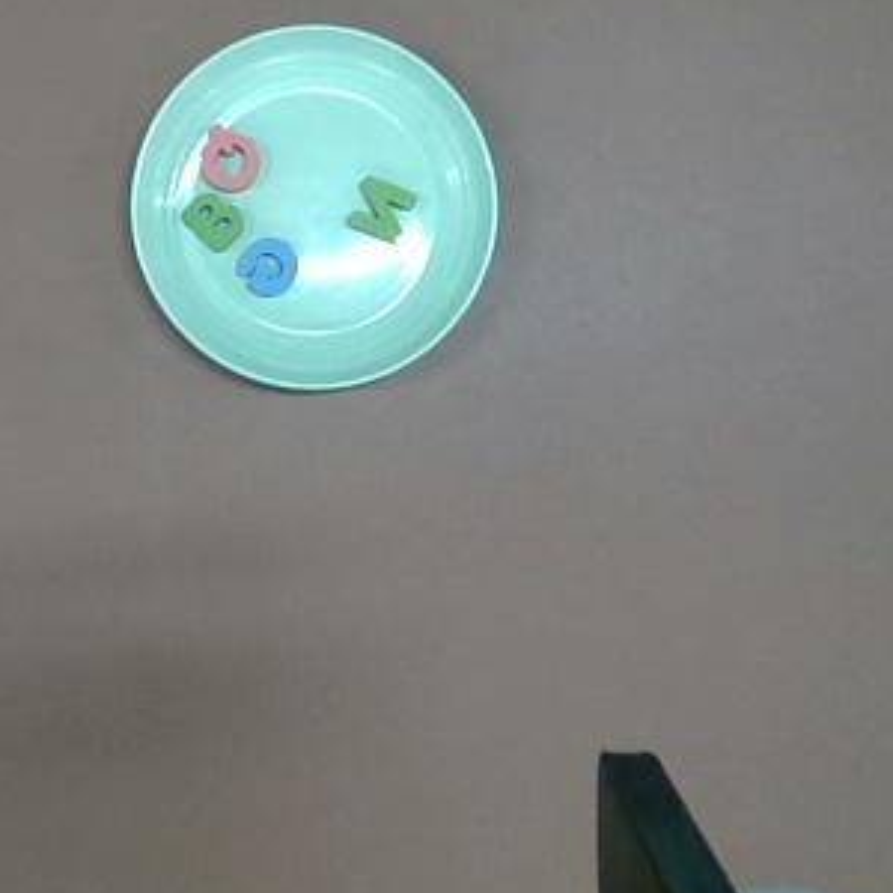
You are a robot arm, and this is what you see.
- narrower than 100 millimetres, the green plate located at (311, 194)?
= no
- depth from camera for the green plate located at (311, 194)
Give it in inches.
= 25.3
